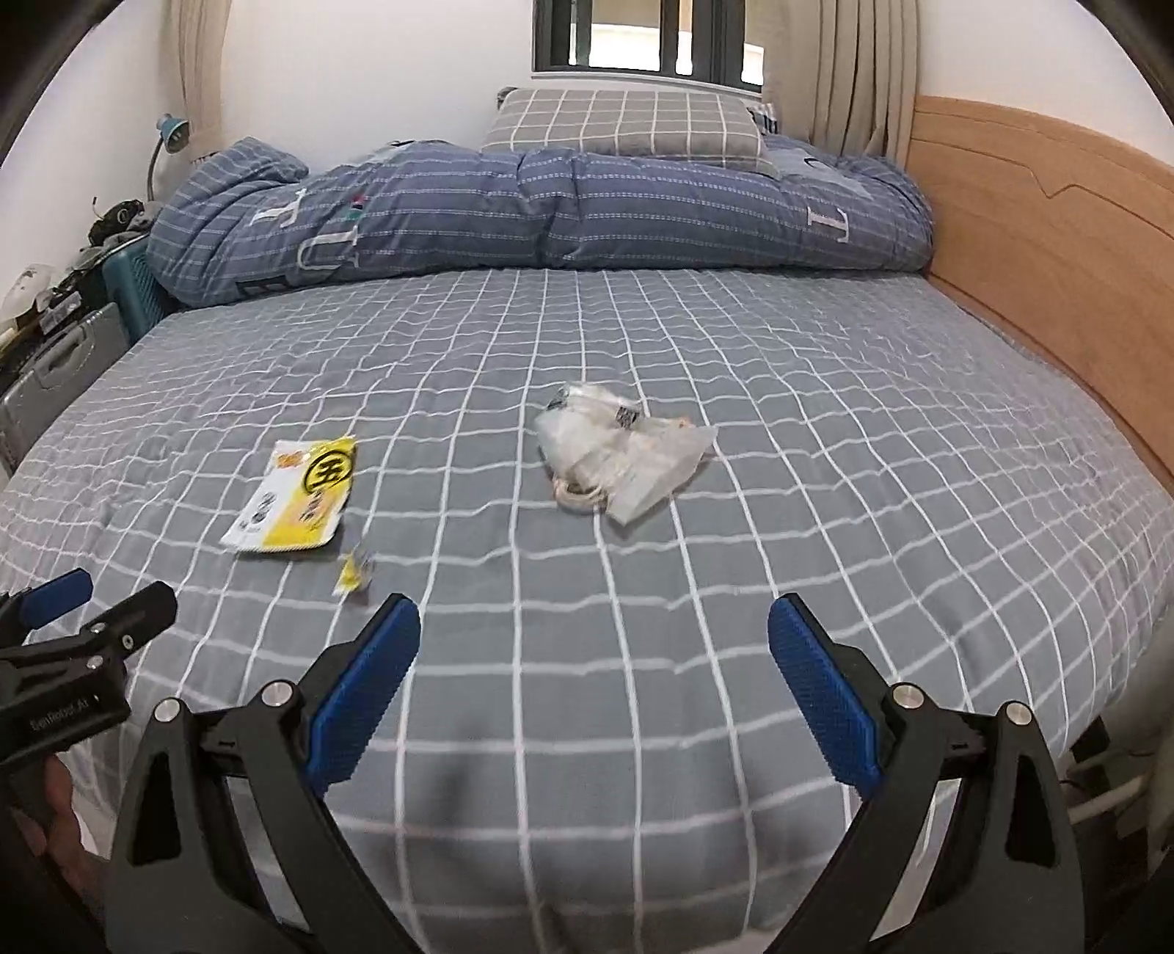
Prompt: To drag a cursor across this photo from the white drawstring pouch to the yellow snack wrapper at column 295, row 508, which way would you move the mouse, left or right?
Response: left

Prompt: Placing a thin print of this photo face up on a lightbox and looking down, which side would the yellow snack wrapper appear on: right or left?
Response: left

